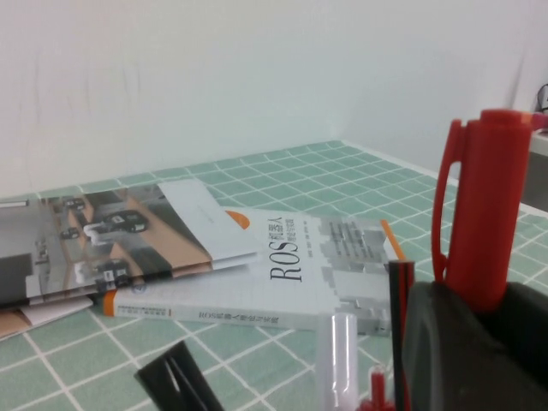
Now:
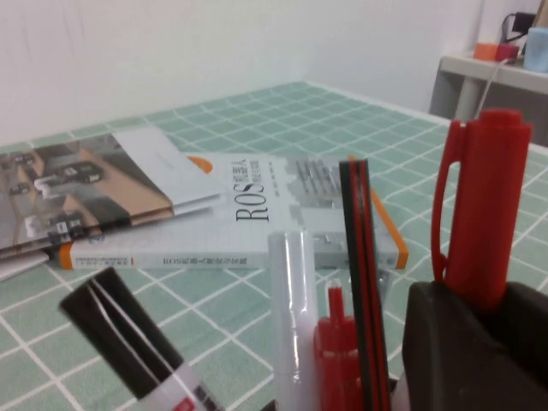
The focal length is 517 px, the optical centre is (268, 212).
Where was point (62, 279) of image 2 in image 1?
[103, 326]
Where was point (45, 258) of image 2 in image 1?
[90, 303]
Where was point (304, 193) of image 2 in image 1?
[336, 255]
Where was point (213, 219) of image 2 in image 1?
[248, 276]
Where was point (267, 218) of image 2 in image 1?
[300, 279]
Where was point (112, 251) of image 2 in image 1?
[152, 301]
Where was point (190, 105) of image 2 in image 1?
[230, 158]
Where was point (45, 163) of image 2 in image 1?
[95, 209]
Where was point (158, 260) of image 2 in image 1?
[195, 313]
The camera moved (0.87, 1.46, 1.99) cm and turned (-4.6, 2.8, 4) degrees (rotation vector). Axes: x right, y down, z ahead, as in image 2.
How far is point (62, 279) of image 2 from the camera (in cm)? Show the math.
In image 1: (103, 326)
Lens distortion: small
With the camera's turn undone = (103, 326) rotated by (4.6, -2.8, -4) degrees = (84, 297)
Disparity in x = 84 − 62 = 22 px
Pixels from centre = 84 − 268 = -184 px
Depth = (focal length × move right − pixels from centre × move ahead) ÷ disparity = (517 × 0.87 − (-184) × 1.99) ÷ 22 = (449.79 − (-366.16)) ÷ 22 = 815.95 ÷ 22 = 37.1 cm
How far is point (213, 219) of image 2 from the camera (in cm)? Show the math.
In image 1: (248, 276)
Lens distortion: small
With the camera's turn undone = (248, 276) rotated by (4.6, -2.8, -4) degrees = (226, 236)
Disparity in y = 236 − 219 = 17 px
Pixels from centre = 236 − 212 = 24 px
Depth = (focal length × move down − pixels from centre × move ahead) ÷ disparity = (517 × 1.46 − 24 × 1.99) ÷ 17 = (754.82 − 47.76) ÷ 17 = 707.06 ÷ 17 = 41.6 cm
